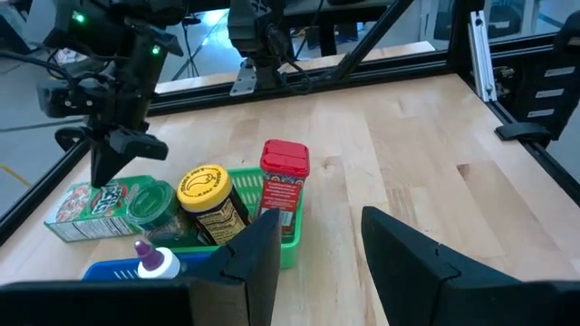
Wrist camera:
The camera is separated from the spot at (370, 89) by 55.3 cm.
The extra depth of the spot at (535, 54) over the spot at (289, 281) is 21.2 cm.
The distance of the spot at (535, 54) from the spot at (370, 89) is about 28.4 cm.
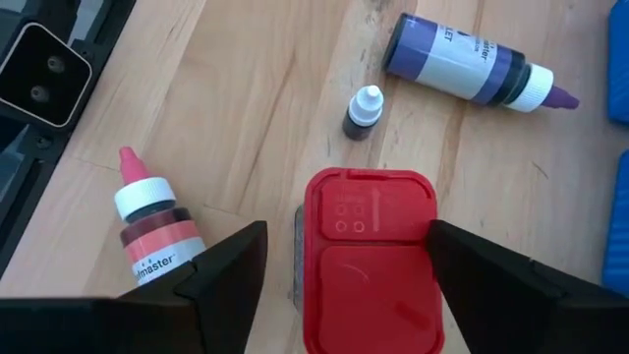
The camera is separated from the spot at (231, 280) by 7.3 cm.
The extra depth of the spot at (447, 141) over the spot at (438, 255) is 10.3 cm.
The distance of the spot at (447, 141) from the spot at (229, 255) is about 16.7 cm.
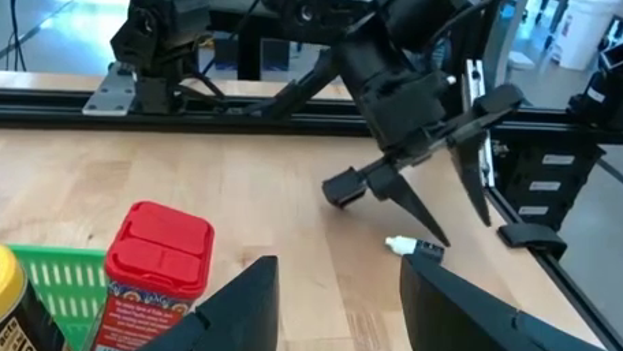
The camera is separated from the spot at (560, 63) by 366.5 cm.
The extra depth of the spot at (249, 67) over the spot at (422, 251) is 100.5 cm.
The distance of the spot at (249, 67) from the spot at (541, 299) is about 117.6 cm.
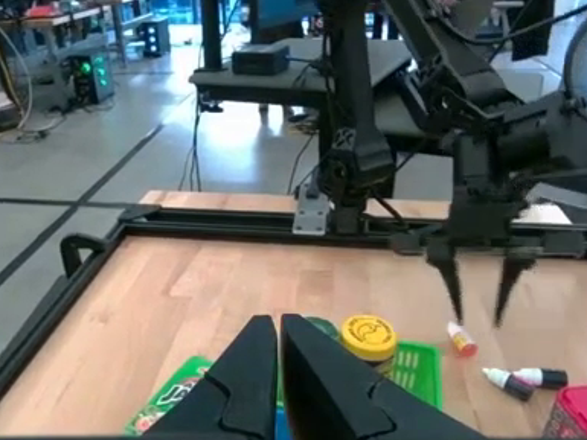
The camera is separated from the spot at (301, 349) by 8.7 cm.
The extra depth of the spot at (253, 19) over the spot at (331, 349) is 106.0 cm.
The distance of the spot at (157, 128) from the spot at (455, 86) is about 387.9 cm.
